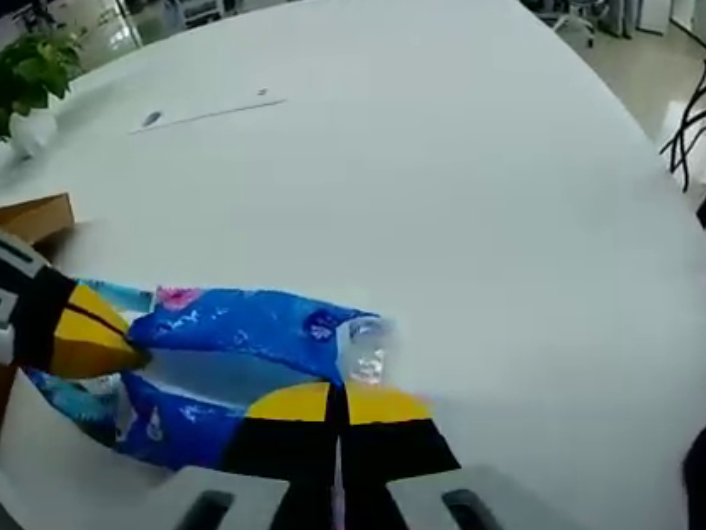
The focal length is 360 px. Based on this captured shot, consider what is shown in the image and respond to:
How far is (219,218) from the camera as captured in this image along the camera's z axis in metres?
0.317

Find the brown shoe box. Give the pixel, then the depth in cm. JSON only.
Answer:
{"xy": [28, 223], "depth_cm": 27.1}

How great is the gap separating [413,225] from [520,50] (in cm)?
38.4

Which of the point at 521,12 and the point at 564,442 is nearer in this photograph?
the point at 564,442

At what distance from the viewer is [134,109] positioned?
1.786 feet

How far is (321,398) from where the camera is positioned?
0.104m

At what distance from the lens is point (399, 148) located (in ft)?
1.081

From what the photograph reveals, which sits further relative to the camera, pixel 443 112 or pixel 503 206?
pixel 443 112

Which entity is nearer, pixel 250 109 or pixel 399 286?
pixel 399 286

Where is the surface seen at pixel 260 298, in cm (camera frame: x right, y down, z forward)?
(-3.8, 1.4, 14.3)

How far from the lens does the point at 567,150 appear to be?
293 mm

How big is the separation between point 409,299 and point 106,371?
0.186m

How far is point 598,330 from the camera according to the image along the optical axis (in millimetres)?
197

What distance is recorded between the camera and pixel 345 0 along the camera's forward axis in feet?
2.305

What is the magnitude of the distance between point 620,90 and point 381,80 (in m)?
2.067

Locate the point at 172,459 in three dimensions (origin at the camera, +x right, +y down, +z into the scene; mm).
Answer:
(-75, 86, 123)

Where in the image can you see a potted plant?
[28, 78]

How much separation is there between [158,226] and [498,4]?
765 mm

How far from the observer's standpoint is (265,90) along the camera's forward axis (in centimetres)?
45.6
